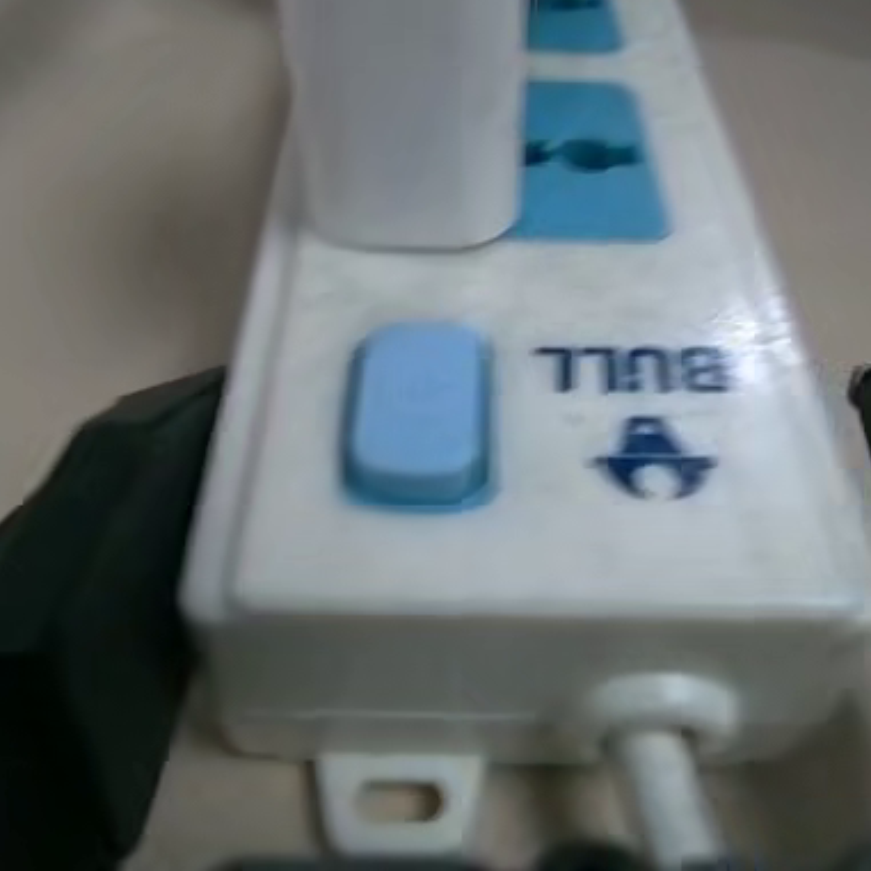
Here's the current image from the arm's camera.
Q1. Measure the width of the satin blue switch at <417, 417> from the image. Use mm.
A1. 13

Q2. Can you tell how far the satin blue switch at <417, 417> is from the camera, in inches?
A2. 3.2

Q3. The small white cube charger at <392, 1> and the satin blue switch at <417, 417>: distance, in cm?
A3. 3.8

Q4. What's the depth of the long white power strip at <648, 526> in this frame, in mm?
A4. 78

